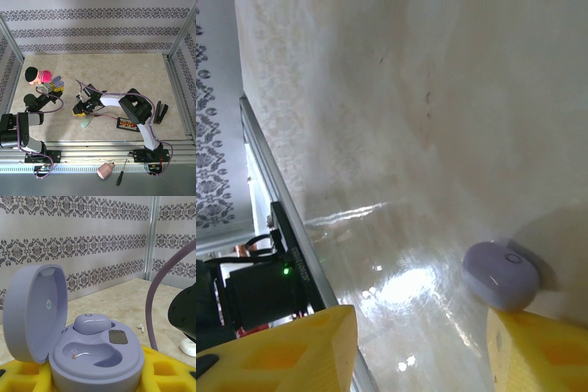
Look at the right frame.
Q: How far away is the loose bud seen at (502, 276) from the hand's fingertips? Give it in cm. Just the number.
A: 2.8
